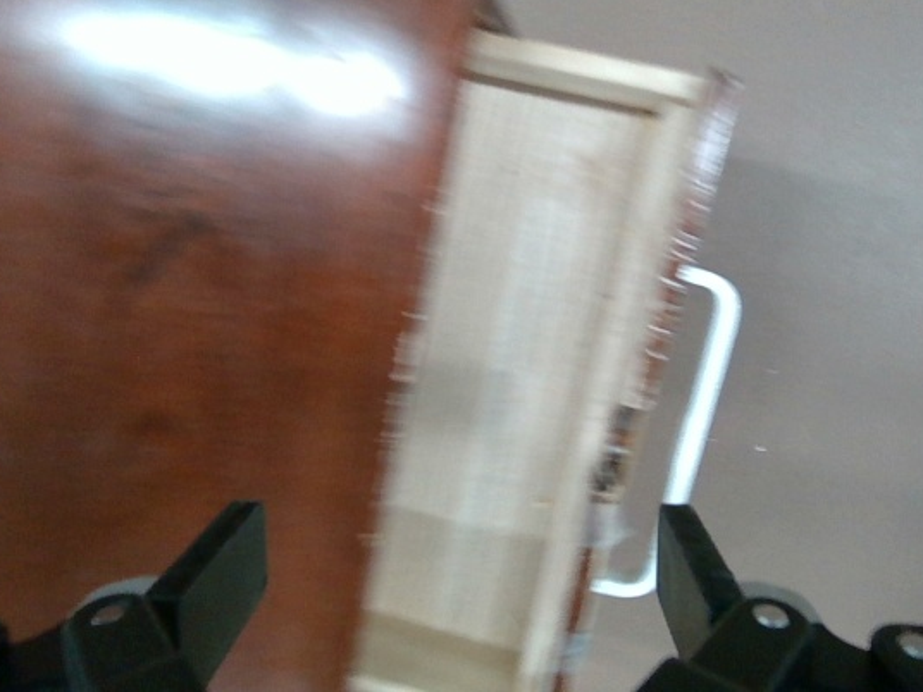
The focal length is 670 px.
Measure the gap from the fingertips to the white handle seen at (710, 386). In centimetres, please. I'd put it at 33.3 centimetres.
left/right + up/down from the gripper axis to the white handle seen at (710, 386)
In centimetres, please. It's 15.3 centimetres right and 3.3 centimetres down in the gripper's frame.
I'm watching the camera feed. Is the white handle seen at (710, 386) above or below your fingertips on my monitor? The white handle seen at (710, 386) appears above the fingertips in the photo.
